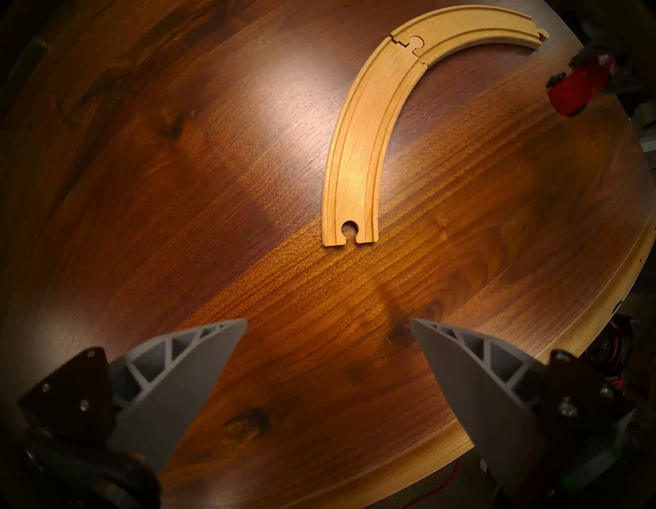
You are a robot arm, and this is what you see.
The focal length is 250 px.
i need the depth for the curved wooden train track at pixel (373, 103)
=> about 17.0 centimetres
